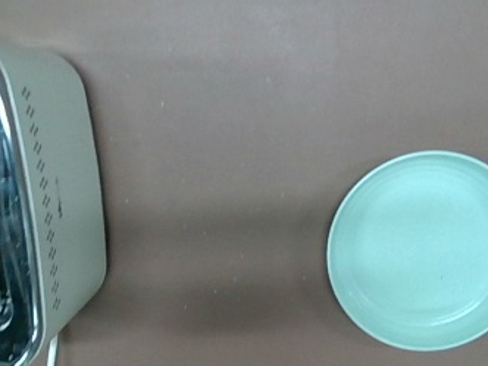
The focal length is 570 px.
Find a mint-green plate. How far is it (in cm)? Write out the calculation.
Location: (431, 240)
Edges: (430, 152), (430, 349)
Size in pixels = 349 - 152 = 197 px
Actual size ≈ 19.9 cm
Depth = focal length · actual size / size in pixels = 570 · 19.9 / 197 = 57.6 cm
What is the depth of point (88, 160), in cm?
52.5
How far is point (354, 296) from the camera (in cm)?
57.0
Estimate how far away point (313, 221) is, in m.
0.57
